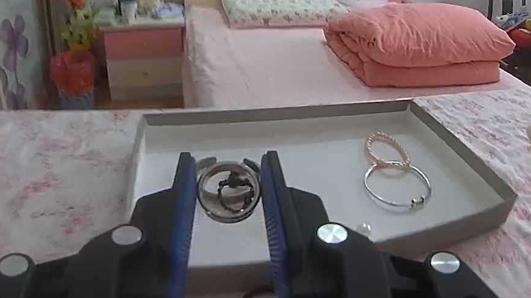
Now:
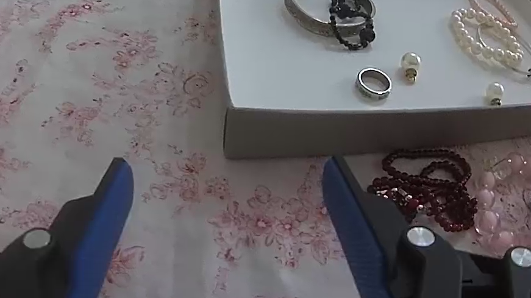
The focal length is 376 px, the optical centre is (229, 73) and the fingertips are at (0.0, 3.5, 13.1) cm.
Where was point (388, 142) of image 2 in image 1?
[257, 281]
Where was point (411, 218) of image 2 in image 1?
out of view
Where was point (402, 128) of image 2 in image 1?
[268, 271]
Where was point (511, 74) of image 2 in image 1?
[392, 208]
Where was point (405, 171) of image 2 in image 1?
out of view
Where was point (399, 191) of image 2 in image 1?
out of view
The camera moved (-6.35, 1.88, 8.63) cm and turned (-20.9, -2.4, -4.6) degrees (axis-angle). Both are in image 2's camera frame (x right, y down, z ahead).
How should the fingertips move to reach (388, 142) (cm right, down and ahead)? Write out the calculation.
Match in image 1: (257, 281)
Lens distortion: too large to triangulate
Estimated depth ≈ 16.6 cm
Right of the camera ≈ 7.6 cm
Down from the camera ≈ 3.3 cm
From the fingertips = (right, down, depth) − fingertips = (7.6, 3.3, 16.6) − (0.0, 3.5, 13.1) = (7.6, -0.2, 3.5) cm
If I closed now, would that point be between the fingertips? no
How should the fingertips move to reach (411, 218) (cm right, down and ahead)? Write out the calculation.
Match in image 1: out of view, so can't triangulate
Estimated depth ≈ 14.4 cm
Right of the camera ≈ 8.1 cm
Down from the camera ≈ 6.5 cm
From the fingertips = (right, down, depth) − fingertips = (8.1, 6.5, 14.4) − (0.0, 3.5, 13.1) = (8.1, 3.0, 1.3) cm
If I closed now, would that point be between the fingertips? no
